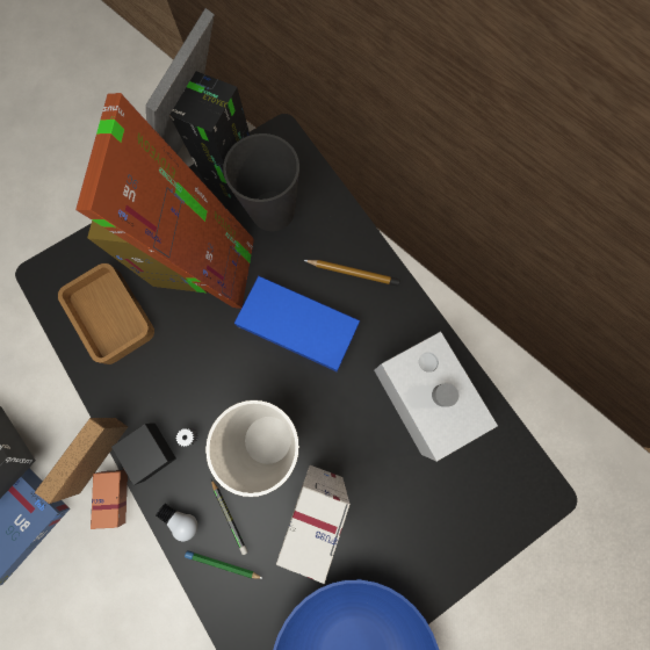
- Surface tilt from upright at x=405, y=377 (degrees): 90 deg
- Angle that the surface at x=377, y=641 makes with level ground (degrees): 0 deg
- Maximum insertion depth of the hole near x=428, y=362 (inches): 0.3 inches
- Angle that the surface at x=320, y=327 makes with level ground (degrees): 0 deg
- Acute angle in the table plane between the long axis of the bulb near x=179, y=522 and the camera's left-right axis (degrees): 33 deg
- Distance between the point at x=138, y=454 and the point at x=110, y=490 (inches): 2.1 inches
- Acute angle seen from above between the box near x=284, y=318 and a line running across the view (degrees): 25 deg
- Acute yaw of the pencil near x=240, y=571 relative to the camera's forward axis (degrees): 74 deg
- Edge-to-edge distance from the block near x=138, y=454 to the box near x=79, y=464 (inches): 0.3 inches
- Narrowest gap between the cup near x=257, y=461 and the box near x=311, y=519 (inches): 0.6 inches
